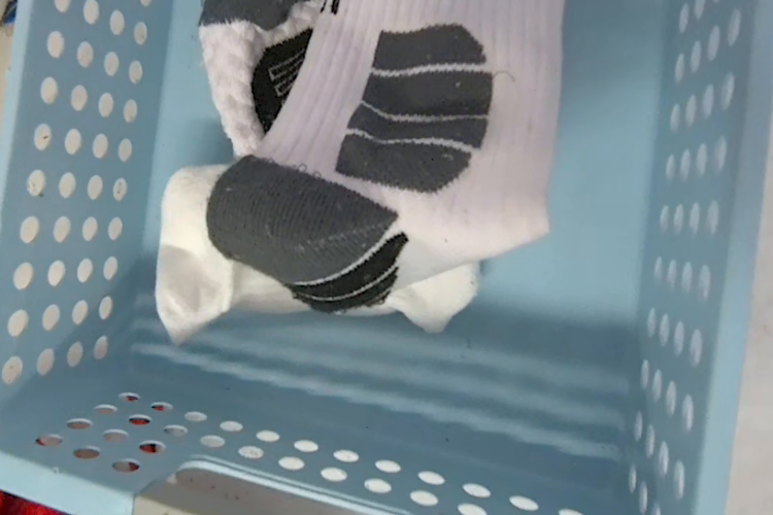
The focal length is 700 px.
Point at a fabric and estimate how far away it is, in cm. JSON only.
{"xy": [206, 285], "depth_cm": 25.7}
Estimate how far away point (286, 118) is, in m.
0.21
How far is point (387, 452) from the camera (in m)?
0.25
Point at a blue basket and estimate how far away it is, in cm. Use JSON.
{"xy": [542, 423], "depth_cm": 24.2}
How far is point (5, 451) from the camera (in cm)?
21.8
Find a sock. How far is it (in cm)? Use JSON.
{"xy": [392, 182], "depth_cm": 19.7}
